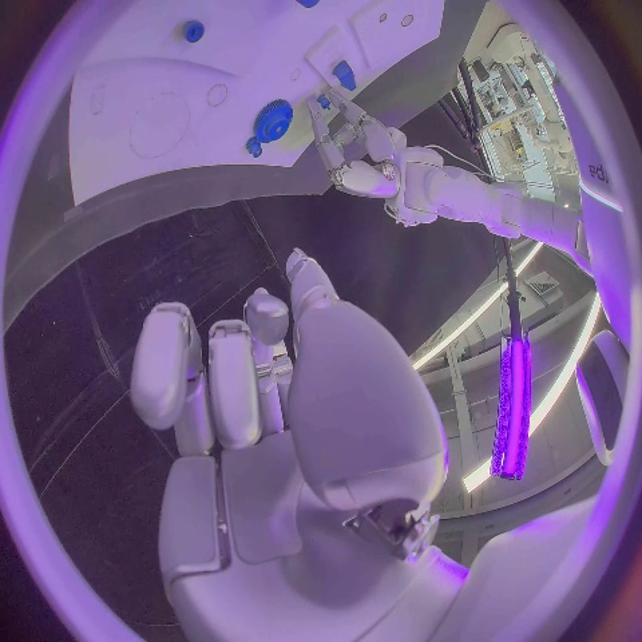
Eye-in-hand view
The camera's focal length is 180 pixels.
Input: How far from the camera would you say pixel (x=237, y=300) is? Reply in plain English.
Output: The camera sees pixel (x=237, y=300) at a depth of 0.781 m.
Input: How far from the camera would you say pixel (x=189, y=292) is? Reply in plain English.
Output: The camera sees pixel (x=189, y=292) at a depth of 0.609 m.
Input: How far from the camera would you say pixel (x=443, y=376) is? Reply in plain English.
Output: The camera sees pixel (x=443, y=376) at a depth of 2.176 m.
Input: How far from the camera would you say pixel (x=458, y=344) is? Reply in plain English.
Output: The camera sees pixel (x=458, y=344) at a depth of 2.262 m.
